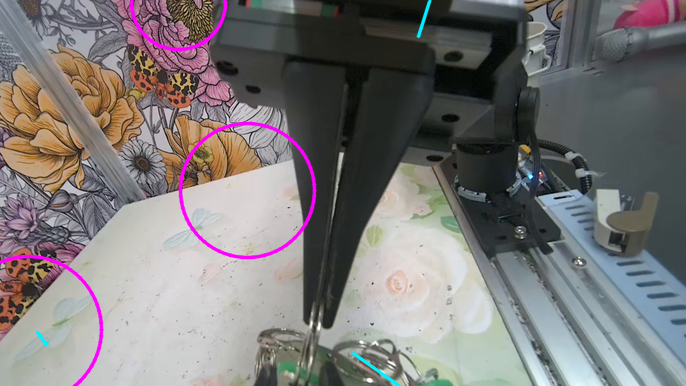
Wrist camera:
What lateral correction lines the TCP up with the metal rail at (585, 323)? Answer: That's 23.1cm right.
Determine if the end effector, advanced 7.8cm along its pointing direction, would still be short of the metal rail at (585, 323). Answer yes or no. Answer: yes
